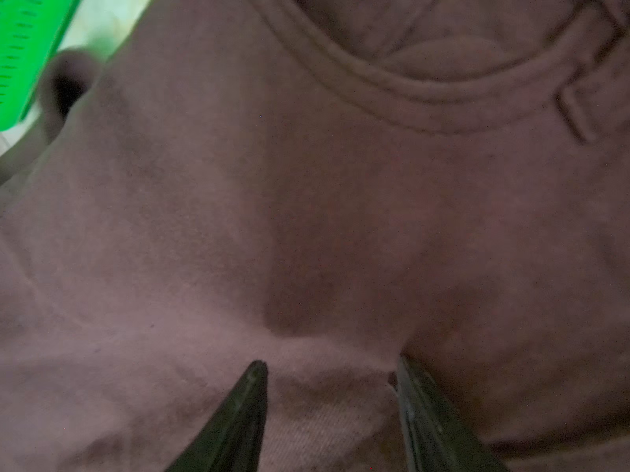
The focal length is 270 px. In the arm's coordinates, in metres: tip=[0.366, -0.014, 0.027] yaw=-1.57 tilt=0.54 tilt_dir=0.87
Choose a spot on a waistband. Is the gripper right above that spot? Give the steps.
Waistband: at (420, 94)
Going straight down, the gripper lands at: (336, 374)
Gap right in the image ≈ 0.024 m
Gap up in the image ≈ 0.095 m
Image right, in the arm's axes = (cos(yaw), sin(yaw)) = (cos(-1.57), sin(-1.57)) = (0.001, -1.000)
Image up, in the arm's axes = (-sin(yaw), cos(yaw)) = (1.000, 0.001)
Move = gap right × image right + gap up × image up = 0.024 × (0.001, -1.000) + 0.095 × (1.000, 0.001) = (0.095, -0.024) m
Target = tip + move = (0.366, -0.014) + (0.095, -0.024) = (0.461, -0.038) m
Length of the move = √(0.095² + (-0.024)²) = 0.098 m
Lined up (within 0.02 m)? 0.098 ≥ 0.02, so no
